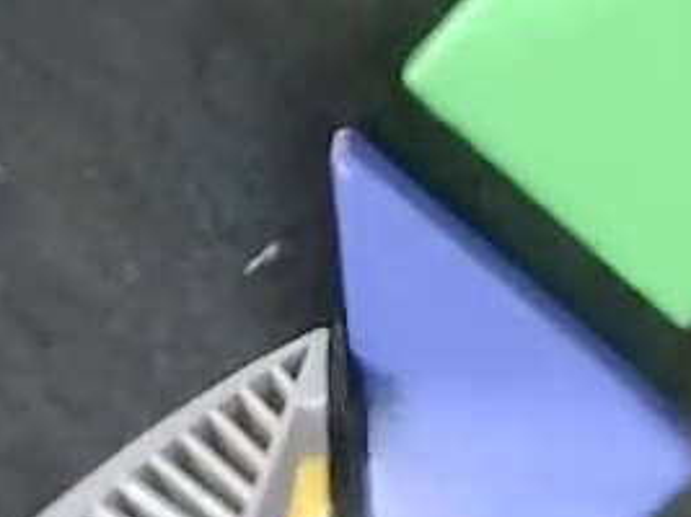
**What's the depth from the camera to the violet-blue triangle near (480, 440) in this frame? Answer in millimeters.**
111 millimeters

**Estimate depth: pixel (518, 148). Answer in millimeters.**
100 millimeters

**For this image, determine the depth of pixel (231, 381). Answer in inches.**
4.4 inches

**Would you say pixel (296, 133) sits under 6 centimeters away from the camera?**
no

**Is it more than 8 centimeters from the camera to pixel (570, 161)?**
yes

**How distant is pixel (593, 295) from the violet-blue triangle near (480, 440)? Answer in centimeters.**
1.8 centimeters

